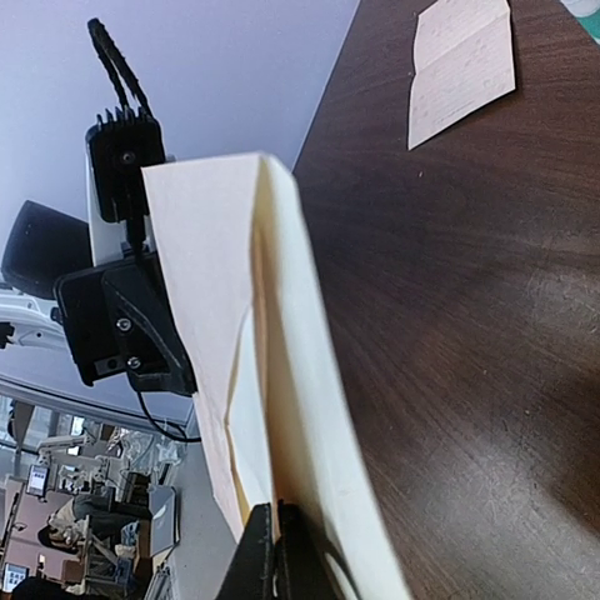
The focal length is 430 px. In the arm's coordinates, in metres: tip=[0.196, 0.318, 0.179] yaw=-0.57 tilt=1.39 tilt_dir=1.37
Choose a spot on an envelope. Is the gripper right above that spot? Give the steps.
Envelope: at (230, 231)
Going straight down, the gripper lands at: (588, 511)
Error right in the picture ≈ 0.039 m, ignoring height (the point only appears left of the landing spot because of the viewpoint)
Error up in the picture ≈ 0.050 m
Picture right, in the arm's axes = (cos(yaw), sin(yaw)) = (cos(-0.57), sin(-0.57)) = (0.842, -0.540)
Picture up, in the arm's axes = (-sin(yaw), cos(yaw)) = (0.540, 0.842)
Move = error right × picture right + error up × picture up = 0.039 × (0.842, -0.540) + 0.050 × (0.540, 0.842) = (0.060, 0.021) m
Goal = tip + move = (0.196, 0.318) + (0.060, 0.021) = (0.256, 0.339) m
Distance to move = √(0.060² + 0.021²) = 0.064 m
Lined up (within 0.02 m)? 0.064 ≥ 0.02, so no
